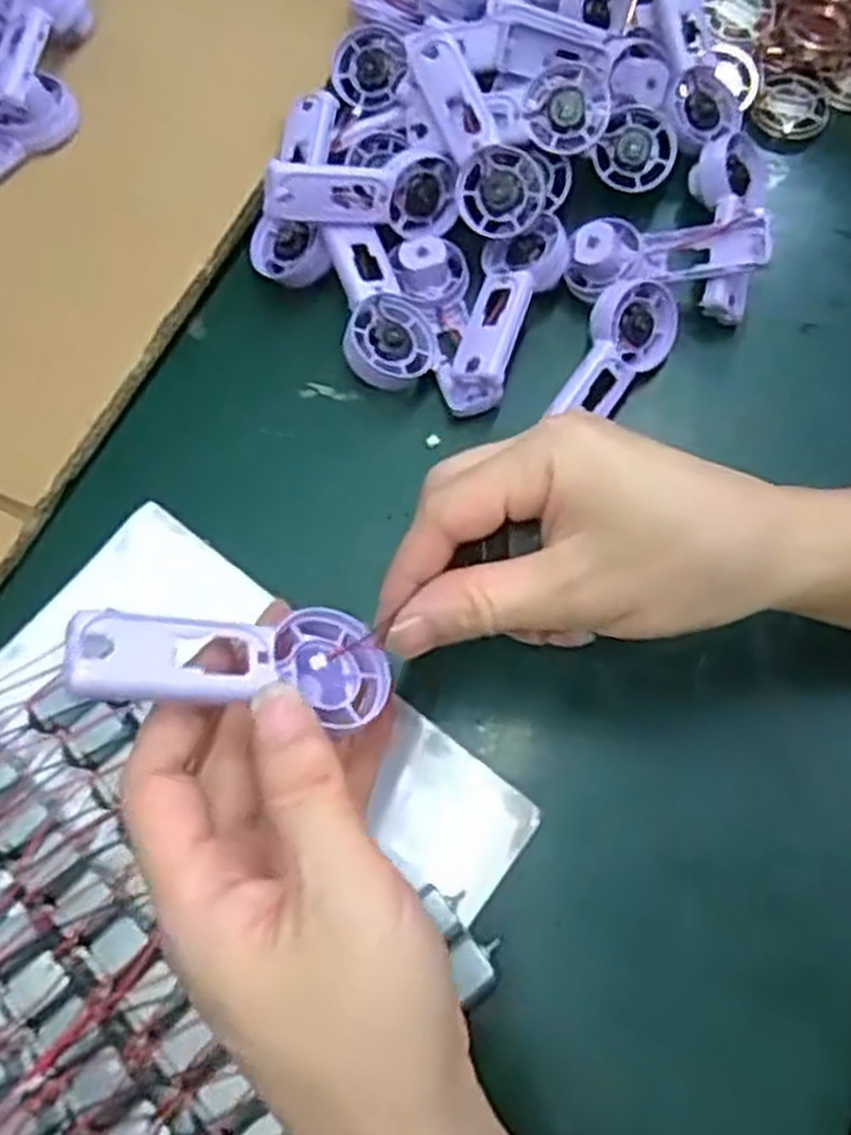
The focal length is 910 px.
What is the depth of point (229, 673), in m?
0.255
